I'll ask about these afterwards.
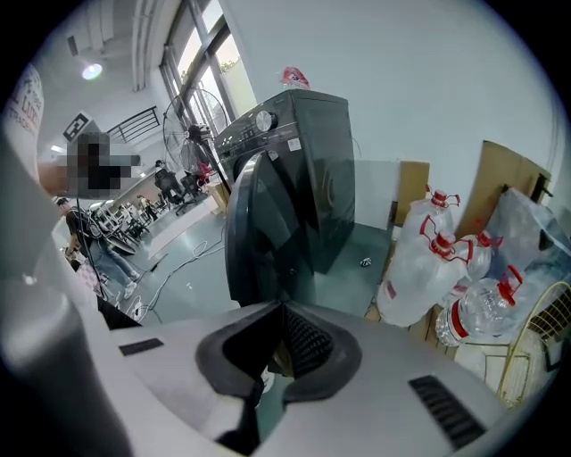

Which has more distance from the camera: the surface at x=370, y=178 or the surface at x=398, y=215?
the surface at x=398, y=215

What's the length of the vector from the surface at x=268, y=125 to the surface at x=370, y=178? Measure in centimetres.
68.1 cm

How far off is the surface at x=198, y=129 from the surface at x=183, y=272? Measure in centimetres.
135.5 cm

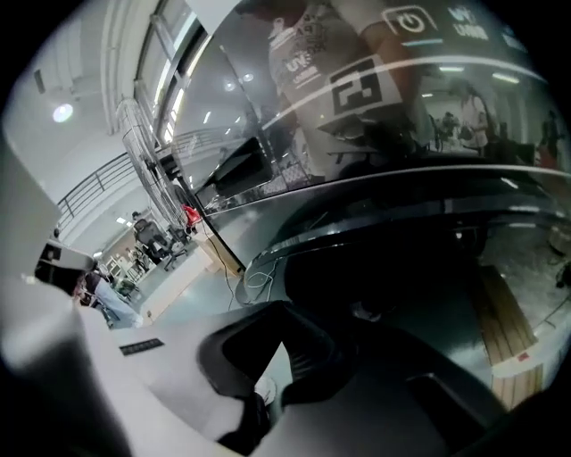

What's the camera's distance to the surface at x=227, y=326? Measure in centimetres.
6.5 cm

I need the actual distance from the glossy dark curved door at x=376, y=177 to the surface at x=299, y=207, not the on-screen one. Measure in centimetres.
5.1 cm

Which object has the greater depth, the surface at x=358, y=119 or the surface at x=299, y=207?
the surface at x=299, y=207

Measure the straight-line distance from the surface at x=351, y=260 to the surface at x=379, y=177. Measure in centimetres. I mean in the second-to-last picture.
52.3 cm

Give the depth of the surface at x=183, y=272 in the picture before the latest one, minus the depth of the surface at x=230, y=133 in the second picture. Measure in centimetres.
107.0 cm

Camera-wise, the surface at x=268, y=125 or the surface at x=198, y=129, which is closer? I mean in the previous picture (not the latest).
the surface at x=268, y=125

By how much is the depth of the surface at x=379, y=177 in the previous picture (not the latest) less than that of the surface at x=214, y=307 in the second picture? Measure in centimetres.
34.2 cm

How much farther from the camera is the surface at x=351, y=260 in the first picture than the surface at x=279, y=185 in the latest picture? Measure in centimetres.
67.7 cm

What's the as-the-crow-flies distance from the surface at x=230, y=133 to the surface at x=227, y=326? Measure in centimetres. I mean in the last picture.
12.4 cm

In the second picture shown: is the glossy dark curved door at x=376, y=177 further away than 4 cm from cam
yes

